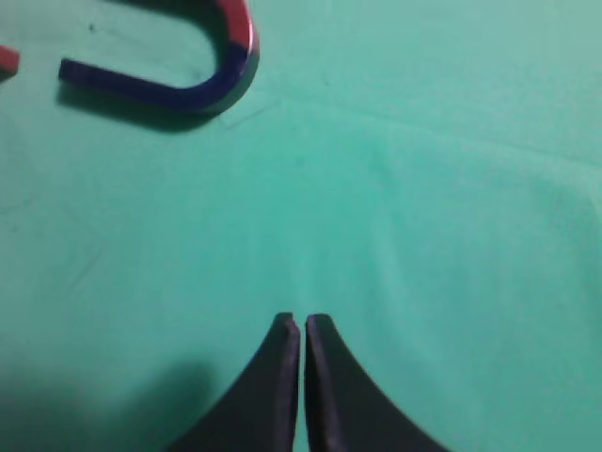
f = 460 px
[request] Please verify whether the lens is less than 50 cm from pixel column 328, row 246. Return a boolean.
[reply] true
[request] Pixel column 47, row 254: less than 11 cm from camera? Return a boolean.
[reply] false
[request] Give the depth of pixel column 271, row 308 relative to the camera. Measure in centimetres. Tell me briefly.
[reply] Seen from the camera, pixel column 271, row 308 lies at a depth of 24.6 cm.
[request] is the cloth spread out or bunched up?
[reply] spread out
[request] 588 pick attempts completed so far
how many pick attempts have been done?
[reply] 588 pick attempts
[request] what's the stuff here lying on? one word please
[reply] cloth
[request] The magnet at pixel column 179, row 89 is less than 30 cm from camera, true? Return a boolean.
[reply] true
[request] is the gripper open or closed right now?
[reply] the gripper is closed, or very nearly, with just a thin gap between its fingers.
